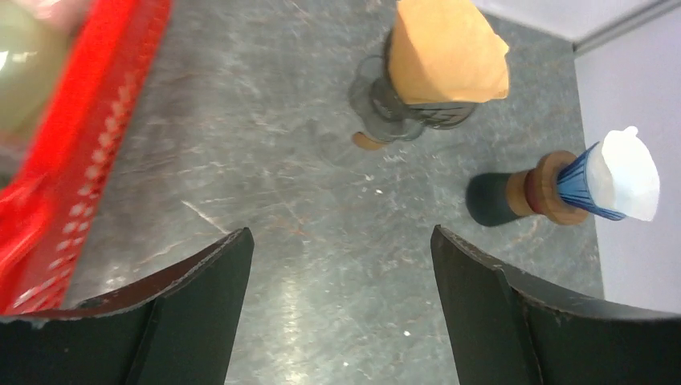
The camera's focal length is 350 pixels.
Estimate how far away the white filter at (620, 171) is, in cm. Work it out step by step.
Real span ≈ 9.7 cm
Endpoints: (611, 131), (632, 216)
Span in pixels = sqrt((632 - 611)^2 + (216 - 131)^2) = 88 px
Depth = focal length * real span / span in pixels = 350 * 9.7 / 88 = 38.6 cm
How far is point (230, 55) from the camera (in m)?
0.439
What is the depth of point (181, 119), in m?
0.404
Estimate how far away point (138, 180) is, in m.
0.378
